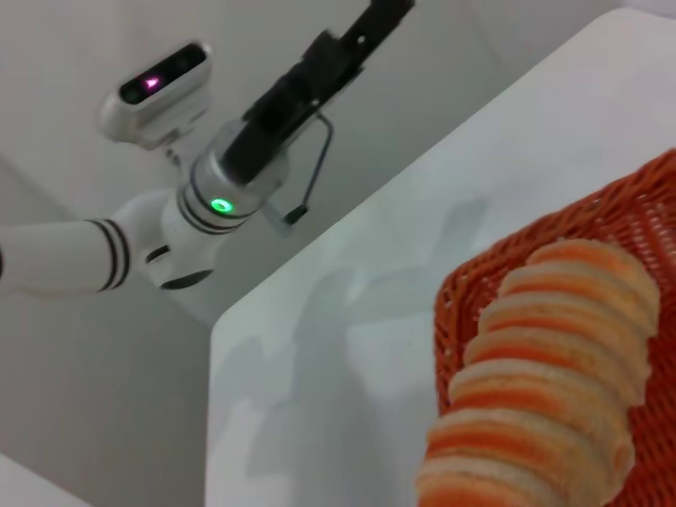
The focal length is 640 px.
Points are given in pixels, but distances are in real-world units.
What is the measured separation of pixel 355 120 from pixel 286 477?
1.915ft

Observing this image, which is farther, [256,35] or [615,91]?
[256,35]

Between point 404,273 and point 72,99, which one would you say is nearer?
point 404,273

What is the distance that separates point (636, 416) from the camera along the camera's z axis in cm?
35.8

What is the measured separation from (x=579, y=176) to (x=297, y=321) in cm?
31.2

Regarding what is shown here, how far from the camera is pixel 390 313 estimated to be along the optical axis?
22.86 inches

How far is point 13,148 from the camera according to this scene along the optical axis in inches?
36.50

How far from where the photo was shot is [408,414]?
1.581 ft

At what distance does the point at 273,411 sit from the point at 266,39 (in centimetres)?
52.0

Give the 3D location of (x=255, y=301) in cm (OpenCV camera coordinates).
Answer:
(-10.8, 5.6, 76.7)

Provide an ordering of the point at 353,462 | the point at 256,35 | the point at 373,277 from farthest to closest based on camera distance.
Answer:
the point at 256,35 > the point at 373,277 > the point at 353,462

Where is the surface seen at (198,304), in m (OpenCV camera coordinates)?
(-0.255, 0.086, 1.112)

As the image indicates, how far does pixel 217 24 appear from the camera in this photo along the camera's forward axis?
856mm

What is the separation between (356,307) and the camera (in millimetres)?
621

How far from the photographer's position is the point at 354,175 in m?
1.004

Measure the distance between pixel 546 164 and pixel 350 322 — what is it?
23.3 centimetres

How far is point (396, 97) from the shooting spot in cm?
94.8

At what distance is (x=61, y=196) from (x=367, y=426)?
69.6 centimetres

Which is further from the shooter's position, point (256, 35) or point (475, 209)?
point (256, 35)

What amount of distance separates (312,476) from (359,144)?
58.9 cm

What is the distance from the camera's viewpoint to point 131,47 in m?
0.863

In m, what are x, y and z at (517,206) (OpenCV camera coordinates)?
(0.152, -0.043, 0.569)

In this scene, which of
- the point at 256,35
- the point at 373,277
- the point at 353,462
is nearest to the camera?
the point at 353,462
